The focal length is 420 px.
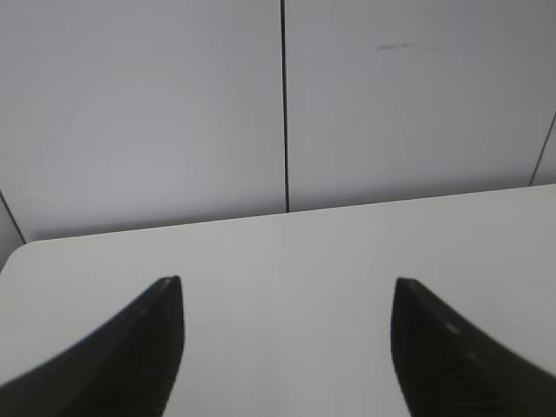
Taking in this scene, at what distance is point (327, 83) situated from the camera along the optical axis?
516mm

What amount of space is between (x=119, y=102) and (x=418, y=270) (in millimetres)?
395

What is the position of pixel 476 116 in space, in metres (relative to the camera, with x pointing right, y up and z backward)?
(0.259, 0.105, -0.569)

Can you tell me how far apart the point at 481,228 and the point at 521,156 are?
0.150m

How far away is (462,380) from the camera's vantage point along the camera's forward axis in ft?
0.263

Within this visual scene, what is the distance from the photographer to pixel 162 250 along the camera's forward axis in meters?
0.533

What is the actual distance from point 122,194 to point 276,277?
0.785ft

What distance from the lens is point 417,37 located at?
0.498 m

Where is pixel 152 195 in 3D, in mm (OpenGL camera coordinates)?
(-172, 2, -572)

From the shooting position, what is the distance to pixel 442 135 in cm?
58.0

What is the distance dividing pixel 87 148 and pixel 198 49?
0.607 feet

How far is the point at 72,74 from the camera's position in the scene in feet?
1.552

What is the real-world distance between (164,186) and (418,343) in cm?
50.5

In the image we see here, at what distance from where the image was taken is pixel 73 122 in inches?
19.87

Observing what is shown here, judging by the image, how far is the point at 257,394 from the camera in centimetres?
37.1

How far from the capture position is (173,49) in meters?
0.471

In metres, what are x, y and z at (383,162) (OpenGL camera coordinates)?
(0.143, 0.048, -0.592)

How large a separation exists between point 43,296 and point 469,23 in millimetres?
573
